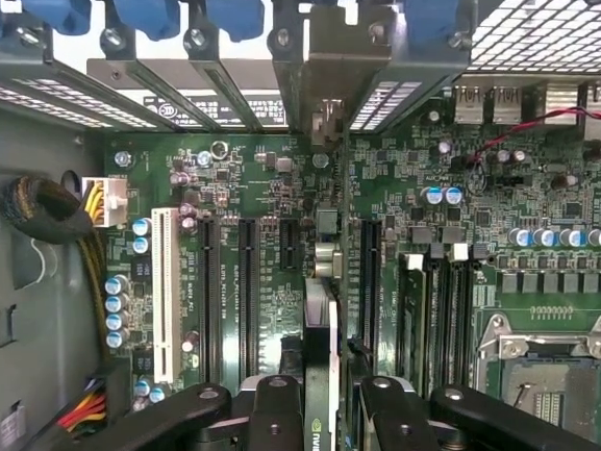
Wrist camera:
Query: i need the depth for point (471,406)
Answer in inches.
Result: 3.8
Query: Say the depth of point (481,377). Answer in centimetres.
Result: 21.2
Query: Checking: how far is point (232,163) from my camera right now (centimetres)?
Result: 20.8
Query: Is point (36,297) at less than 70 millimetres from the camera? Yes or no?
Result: No.
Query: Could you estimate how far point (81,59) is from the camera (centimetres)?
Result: 10.5
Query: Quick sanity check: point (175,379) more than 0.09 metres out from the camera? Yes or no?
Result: Yes.
